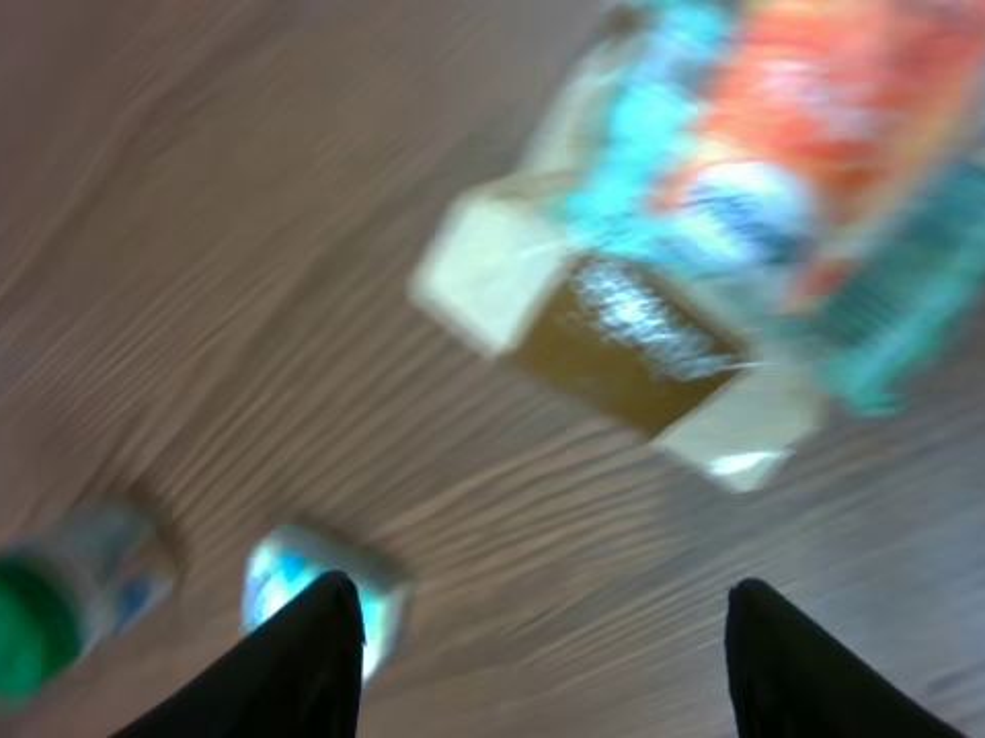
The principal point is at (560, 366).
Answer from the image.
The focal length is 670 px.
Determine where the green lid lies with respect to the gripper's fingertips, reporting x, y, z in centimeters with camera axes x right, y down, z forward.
(-25.1, 7.9, 20.2)
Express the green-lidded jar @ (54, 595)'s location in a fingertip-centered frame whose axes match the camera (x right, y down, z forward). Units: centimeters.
(-23.4, 7.2, 21.1)
